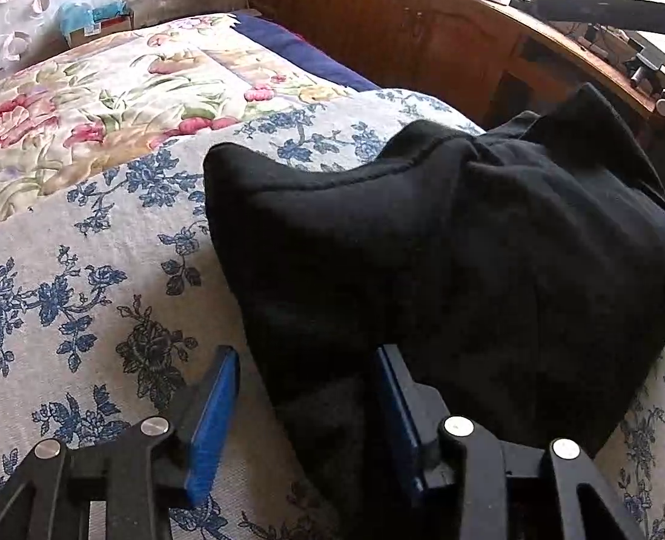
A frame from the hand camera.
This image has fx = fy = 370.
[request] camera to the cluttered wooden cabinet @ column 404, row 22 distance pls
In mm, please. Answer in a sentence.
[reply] From where the picture was taken, the cluttered wooden cabinet @ column 404, row 22 is about 1150 mm away.
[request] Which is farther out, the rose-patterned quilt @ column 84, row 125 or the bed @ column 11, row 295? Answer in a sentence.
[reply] Looking at the rose-patterned quilt @ column 84, row 125 and the bed @ column 11, row 295, the one further back is the rose-patterned quilt.
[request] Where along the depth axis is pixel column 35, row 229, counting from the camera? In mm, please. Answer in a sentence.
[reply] Pixel column 35, row 229 lies at roughly 146 mm from the camera.
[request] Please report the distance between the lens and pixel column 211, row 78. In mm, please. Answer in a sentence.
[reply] The camera sees pixel column 211, row 78 at a depth of 757 mm.
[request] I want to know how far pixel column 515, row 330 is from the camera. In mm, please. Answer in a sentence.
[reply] Relative to the camera, pixel column 515, row 330 sits at a depth of 120 mm.
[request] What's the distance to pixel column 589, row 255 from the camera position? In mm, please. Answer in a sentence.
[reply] From the lens, pixel column 589, row 255 is about 122 mm away.
